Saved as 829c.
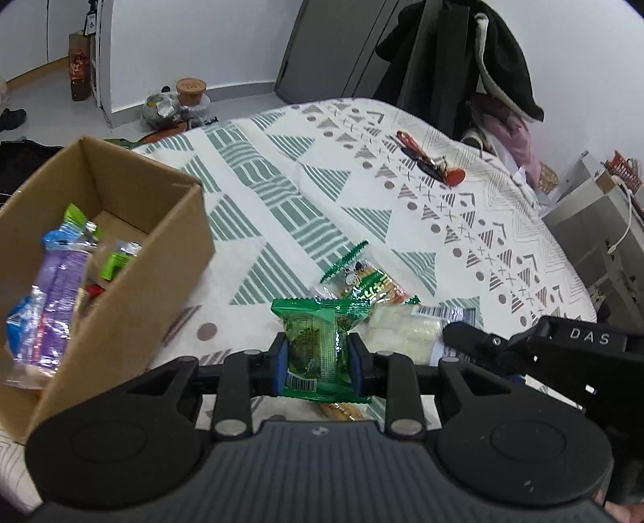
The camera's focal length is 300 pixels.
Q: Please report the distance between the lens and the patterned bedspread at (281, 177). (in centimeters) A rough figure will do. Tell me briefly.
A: Around 36cm.
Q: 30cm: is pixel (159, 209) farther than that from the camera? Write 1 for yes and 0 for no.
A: 0
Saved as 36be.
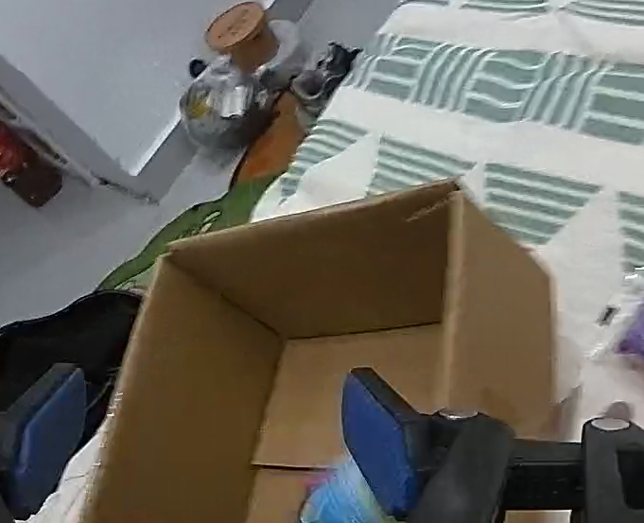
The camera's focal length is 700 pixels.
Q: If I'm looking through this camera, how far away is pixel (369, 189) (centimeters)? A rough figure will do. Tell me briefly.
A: Somewhere near 41cm.
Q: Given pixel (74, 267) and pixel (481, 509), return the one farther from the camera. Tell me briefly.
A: I think pixel (74, 267).
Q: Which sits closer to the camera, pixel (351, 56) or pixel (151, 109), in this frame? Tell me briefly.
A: Pretty sure it's pixel (351, 56).
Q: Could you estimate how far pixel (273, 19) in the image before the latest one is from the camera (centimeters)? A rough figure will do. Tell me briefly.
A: Maybe 103cm.
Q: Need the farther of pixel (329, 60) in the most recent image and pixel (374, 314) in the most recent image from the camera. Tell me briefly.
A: Pixel (329, 60) in the most recent image.
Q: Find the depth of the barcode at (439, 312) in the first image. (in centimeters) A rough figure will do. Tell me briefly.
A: Close to 18cm.
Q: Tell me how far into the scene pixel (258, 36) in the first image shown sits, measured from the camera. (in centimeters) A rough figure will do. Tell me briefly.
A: I'd say 107cm.
